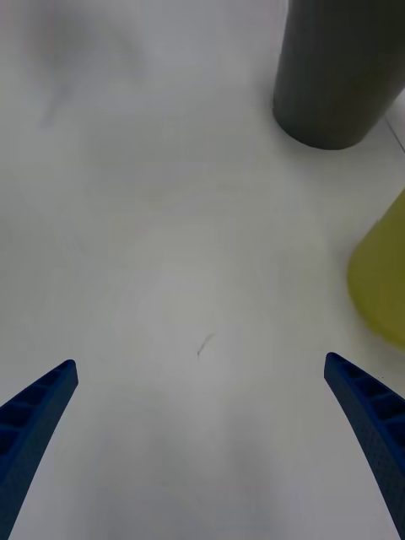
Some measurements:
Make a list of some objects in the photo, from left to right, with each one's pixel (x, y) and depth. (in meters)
- dark gray cup: [342, 63]; 0.359 m
- yellow cup: [376, 267]; 0.335 m

